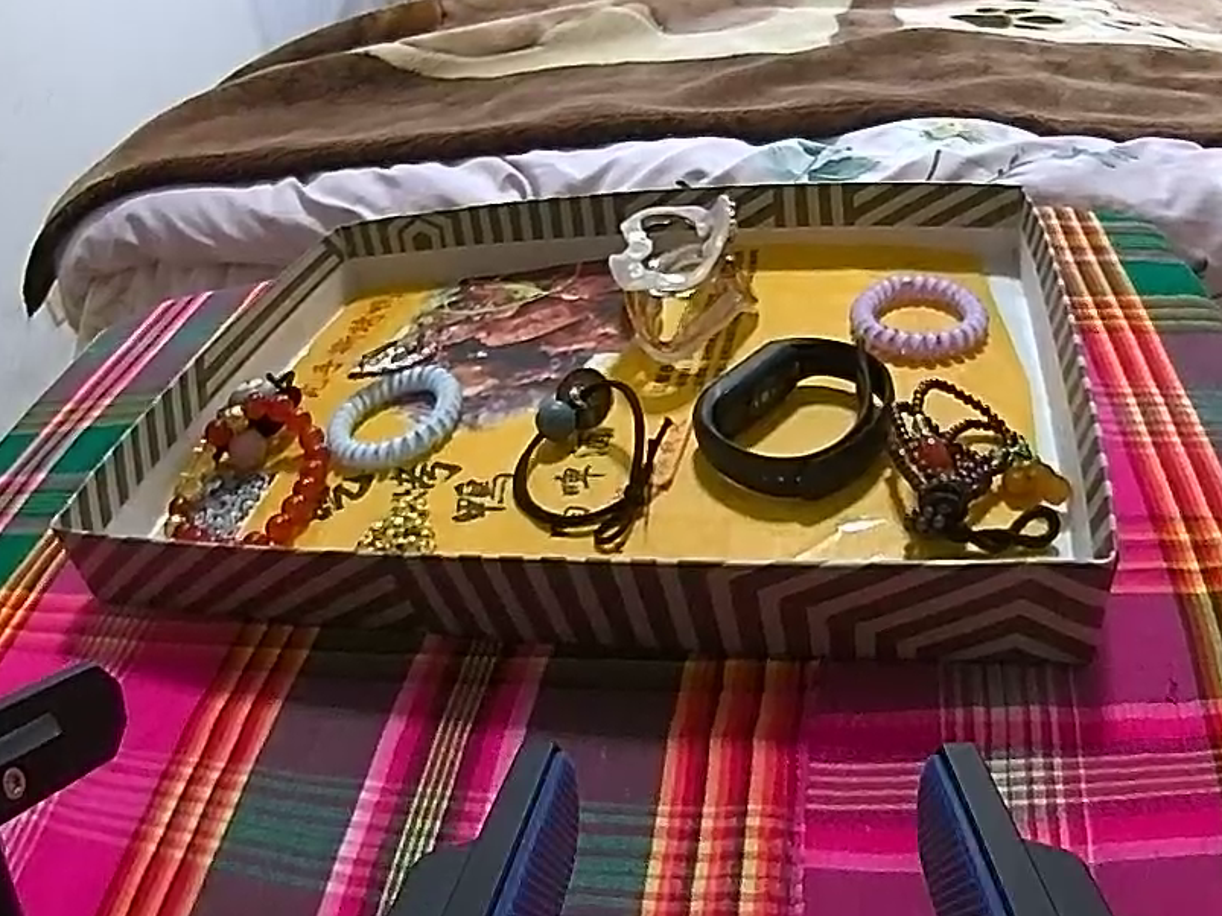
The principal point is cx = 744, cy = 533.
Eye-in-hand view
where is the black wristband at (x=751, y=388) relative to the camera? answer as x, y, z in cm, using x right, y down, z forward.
0.3, -4.5, 28.9
